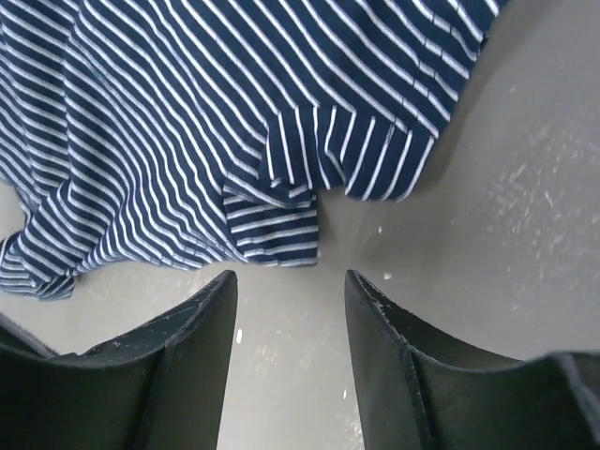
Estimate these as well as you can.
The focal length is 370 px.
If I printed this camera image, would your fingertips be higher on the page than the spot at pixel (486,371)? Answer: Yes.
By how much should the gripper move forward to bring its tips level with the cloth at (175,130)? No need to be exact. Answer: That'd be 5 centimetres.
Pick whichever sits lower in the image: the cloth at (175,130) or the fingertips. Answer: In the image, the fingertips appear lower than the cloth at (175,130).
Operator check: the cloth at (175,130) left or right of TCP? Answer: I'm going with left.
